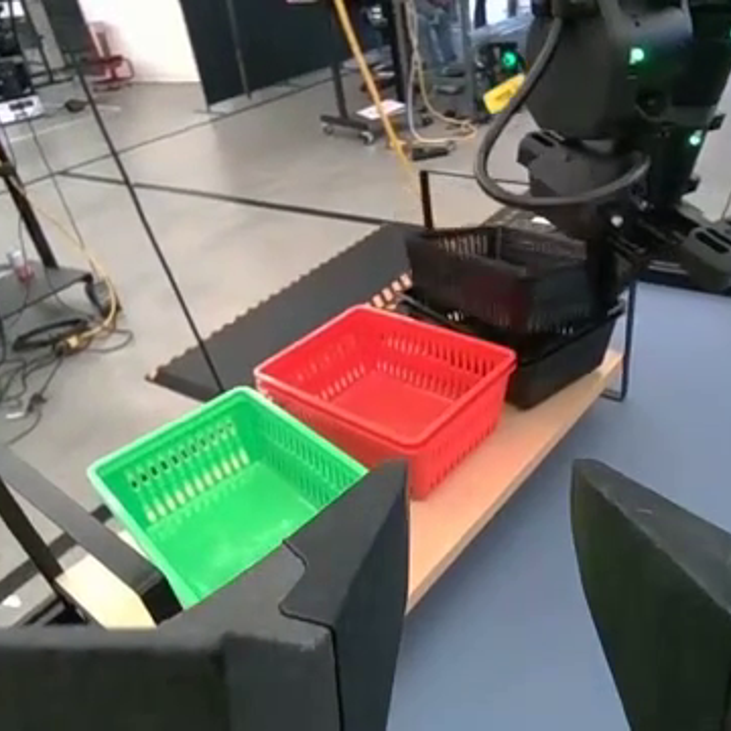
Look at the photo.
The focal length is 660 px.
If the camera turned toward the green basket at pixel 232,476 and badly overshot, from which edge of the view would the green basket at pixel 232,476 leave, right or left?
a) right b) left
a
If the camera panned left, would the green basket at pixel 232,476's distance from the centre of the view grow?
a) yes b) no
b
